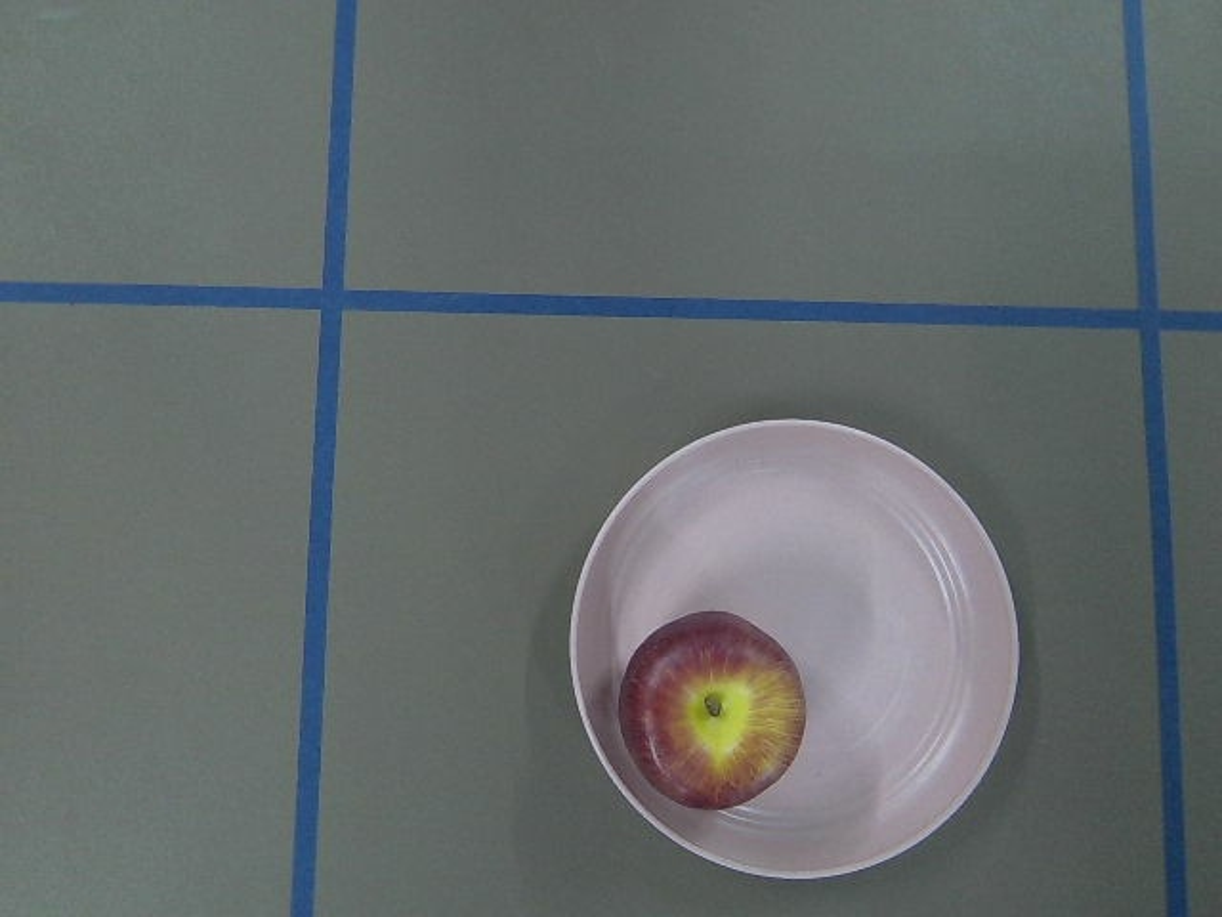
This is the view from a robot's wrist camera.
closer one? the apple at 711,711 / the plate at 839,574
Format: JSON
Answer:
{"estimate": "apple"}
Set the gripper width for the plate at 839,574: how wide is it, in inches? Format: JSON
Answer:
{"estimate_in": 7.9}
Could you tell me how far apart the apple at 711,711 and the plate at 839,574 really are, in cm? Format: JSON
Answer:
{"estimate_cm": 10.9}
